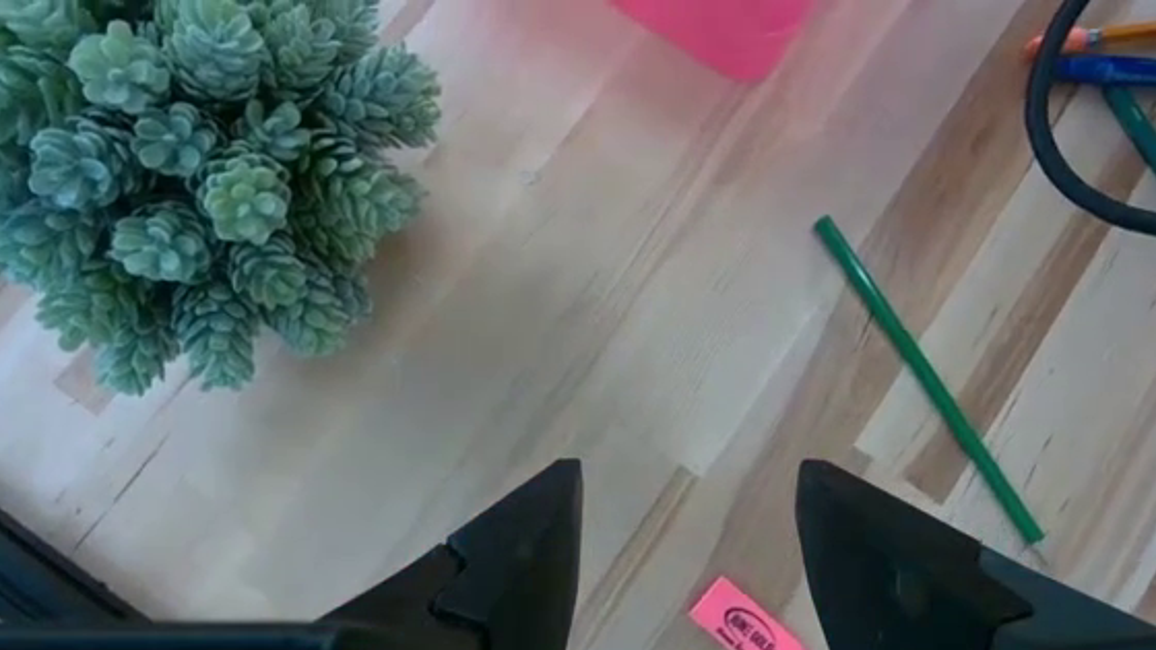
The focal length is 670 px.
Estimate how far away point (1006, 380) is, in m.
0.285
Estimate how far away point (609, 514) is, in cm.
27.5
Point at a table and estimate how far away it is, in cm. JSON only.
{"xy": [1132, 197], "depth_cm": 29.7}
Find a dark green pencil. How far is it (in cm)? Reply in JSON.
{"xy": [925, 382], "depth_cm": 28.2}
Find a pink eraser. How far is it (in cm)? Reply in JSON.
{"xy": [746, 632], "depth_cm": 26.6}
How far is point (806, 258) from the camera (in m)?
0.291
